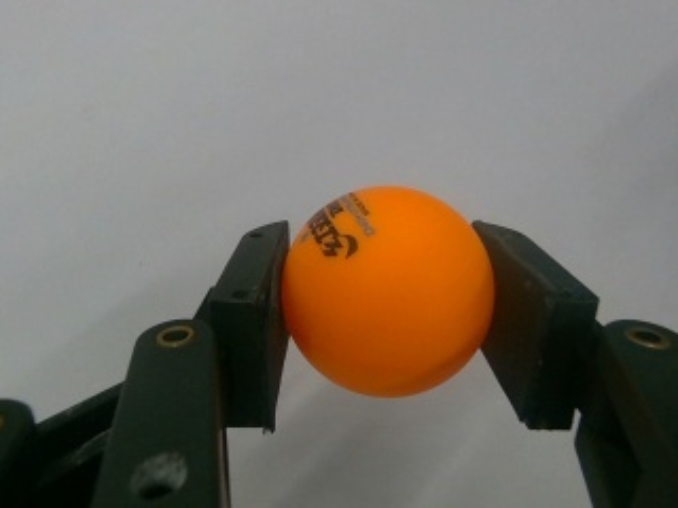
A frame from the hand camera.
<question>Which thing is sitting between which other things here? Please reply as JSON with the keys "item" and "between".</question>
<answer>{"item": "orange ball", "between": "two dark gripper jaws"}</answer>
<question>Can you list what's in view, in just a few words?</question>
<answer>Orange ball, dark gripper jaws, plain pale background</answer>
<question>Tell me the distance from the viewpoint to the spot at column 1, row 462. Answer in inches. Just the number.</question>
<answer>2.0</answer>
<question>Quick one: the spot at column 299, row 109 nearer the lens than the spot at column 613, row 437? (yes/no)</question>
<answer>No</answer>
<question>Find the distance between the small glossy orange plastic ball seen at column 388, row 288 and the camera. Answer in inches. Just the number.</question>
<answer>3.0</answer>
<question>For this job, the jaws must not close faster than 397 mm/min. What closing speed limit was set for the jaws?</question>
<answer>The jaws must not close faster than 397 mm/min.</answer>
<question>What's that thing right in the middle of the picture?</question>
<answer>It is an orange ball with dark printing on it.</answer>
